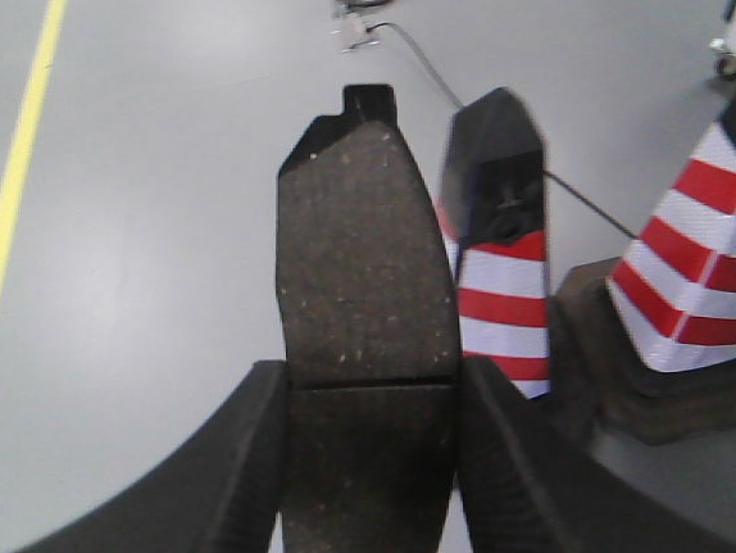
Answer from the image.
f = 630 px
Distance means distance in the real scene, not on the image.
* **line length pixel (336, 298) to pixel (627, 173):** 5.0 ft
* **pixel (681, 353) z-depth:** 3.5 ft
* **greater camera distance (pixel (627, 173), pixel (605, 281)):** Pixel (627, 173)
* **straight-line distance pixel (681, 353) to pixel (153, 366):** 3.2 ft
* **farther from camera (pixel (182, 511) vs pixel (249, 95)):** Pixel (249, 95)
